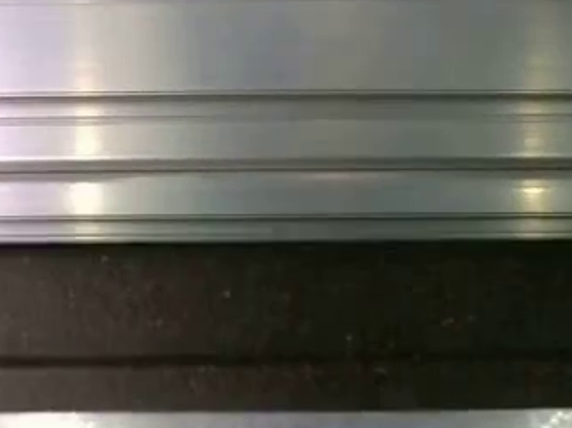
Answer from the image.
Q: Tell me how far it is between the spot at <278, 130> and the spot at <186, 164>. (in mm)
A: Approx. 32 mm
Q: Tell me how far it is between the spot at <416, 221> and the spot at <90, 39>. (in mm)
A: Approx. 124 mm
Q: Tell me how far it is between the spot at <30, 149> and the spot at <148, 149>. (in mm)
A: Approx. 40 mm
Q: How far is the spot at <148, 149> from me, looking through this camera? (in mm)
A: Approx. 231 mm
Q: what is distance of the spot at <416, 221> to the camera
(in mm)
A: Approx. 231 mm
